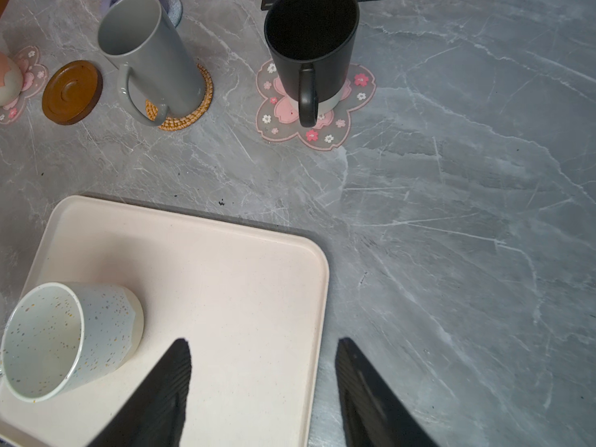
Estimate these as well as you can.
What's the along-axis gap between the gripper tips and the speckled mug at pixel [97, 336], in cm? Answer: 10.6 centimetres
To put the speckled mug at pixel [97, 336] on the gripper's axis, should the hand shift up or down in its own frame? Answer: down
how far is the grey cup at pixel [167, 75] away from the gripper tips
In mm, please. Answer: 307 millimetres
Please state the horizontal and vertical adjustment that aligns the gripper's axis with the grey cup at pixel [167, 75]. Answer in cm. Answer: left by 10.6 centimetres, up by 6.2 centimetres
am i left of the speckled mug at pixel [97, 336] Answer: no
